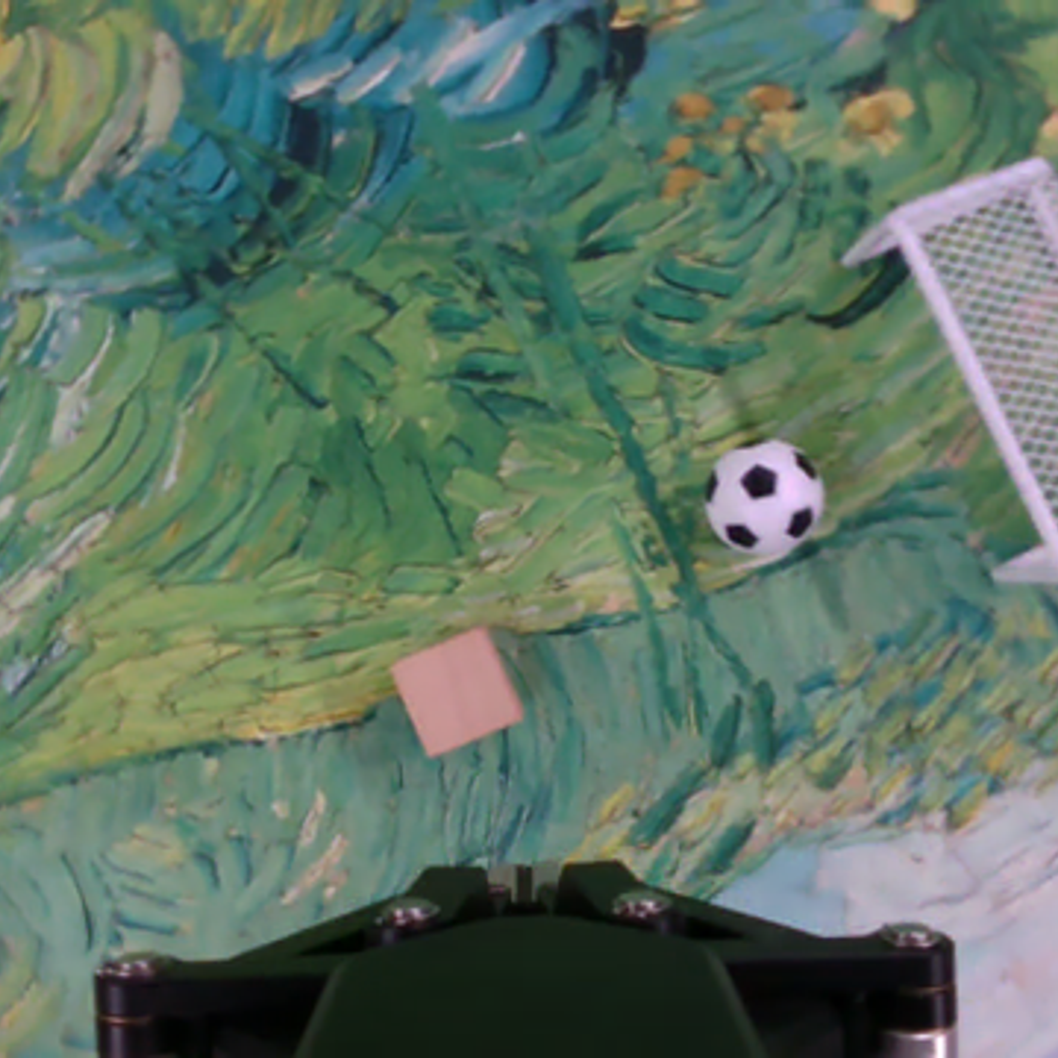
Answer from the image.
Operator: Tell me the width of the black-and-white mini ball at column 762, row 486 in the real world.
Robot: 3.4cm
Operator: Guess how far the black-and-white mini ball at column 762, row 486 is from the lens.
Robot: 39.0cm
